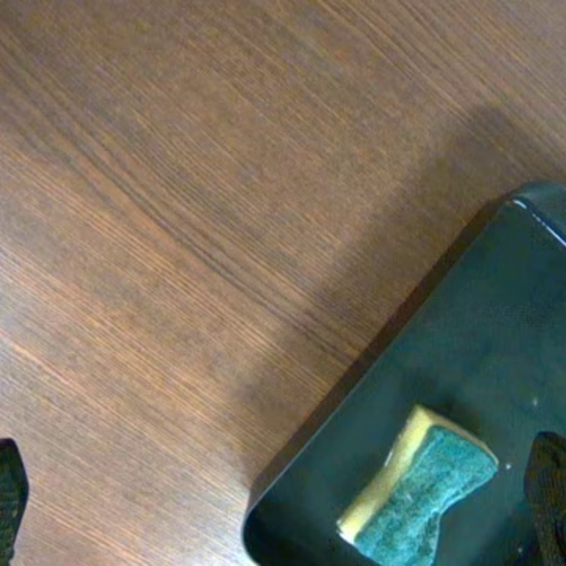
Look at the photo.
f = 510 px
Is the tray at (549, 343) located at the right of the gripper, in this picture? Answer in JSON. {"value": true}
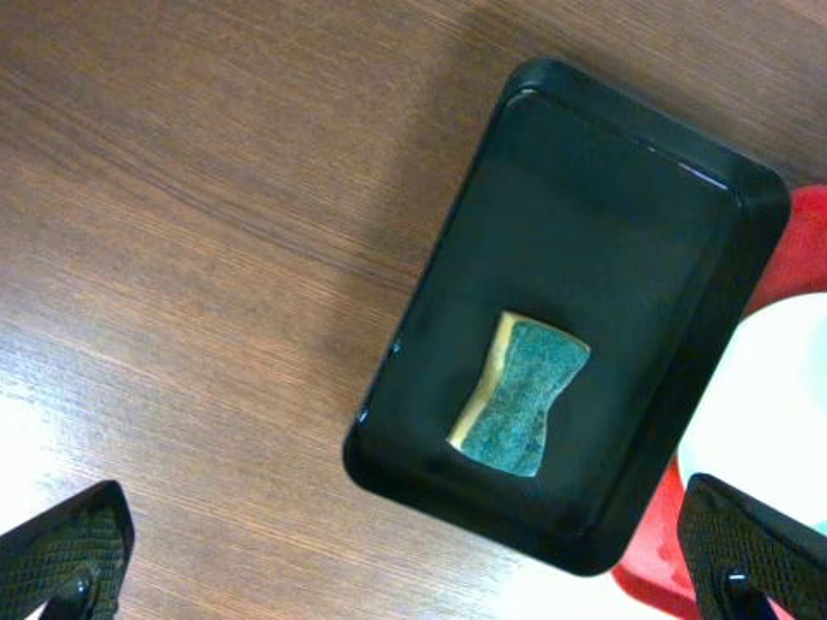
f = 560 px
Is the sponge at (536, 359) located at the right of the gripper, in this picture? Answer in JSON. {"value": true}
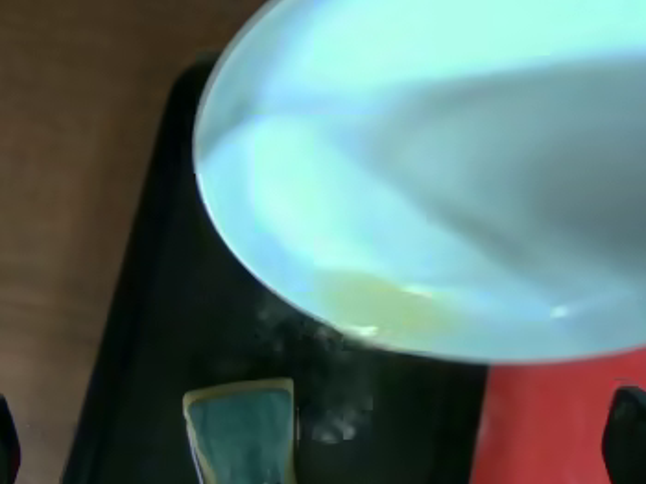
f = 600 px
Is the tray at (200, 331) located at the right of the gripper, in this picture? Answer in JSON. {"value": false}
